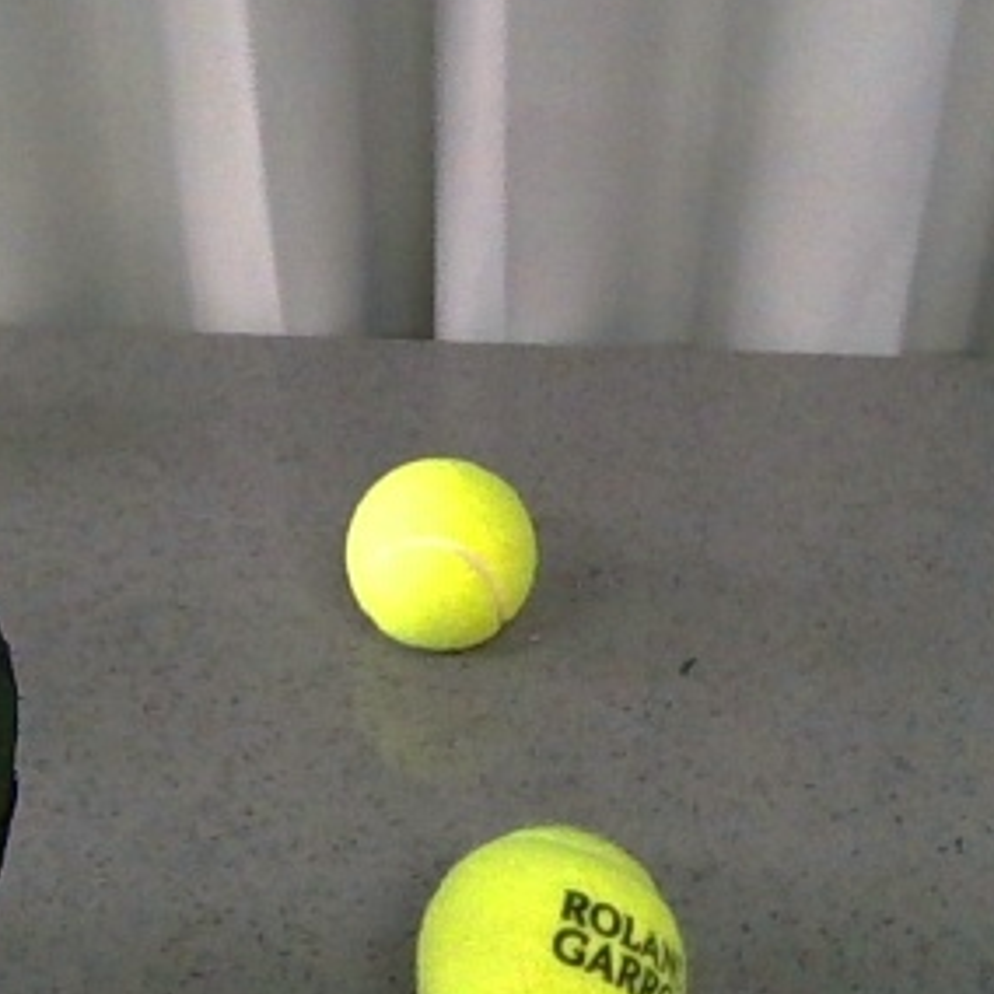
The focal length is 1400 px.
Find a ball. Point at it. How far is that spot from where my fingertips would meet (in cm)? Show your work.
Where the fingertips would meet: pixel (569, 666), depth: about 10.0 cm
Ball: pixel (547, 932), depth: about 33.4 cm
Ahead = object depth - fingertip depth = 33.4 - 10.0 = 23.4 cm
Right of the fingertips: about 1.3 cm
Down from the fingertips: about 11.7 cm
Total distance = sqrt(ahead^2 + right^2 + down^2) = sqrt(23.4^2 + 1.3^2 + 11.7^2) = 26.2 cm
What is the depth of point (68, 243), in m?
0.72
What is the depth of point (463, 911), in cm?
34.4
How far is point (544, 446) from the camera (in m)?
0.62
